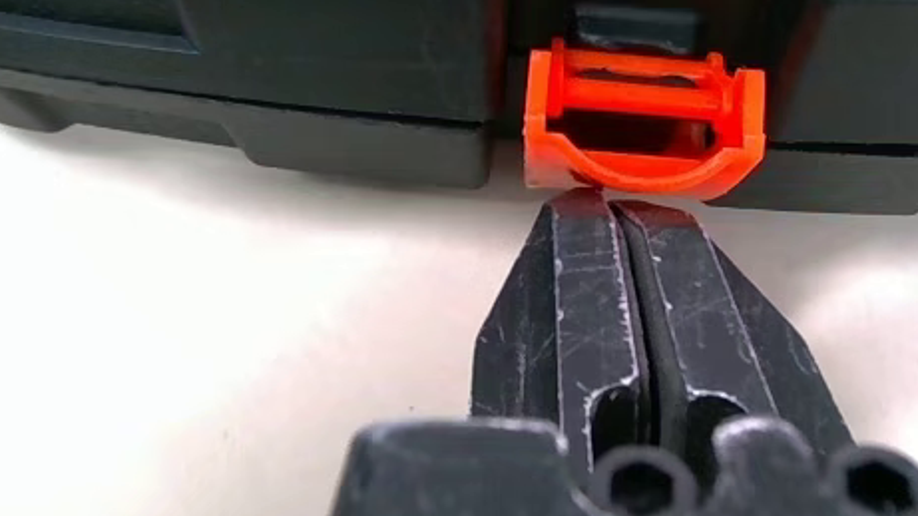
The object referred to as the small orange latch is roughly 3 centimeters long.
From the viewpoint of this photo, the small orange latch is 10 centimeters away.
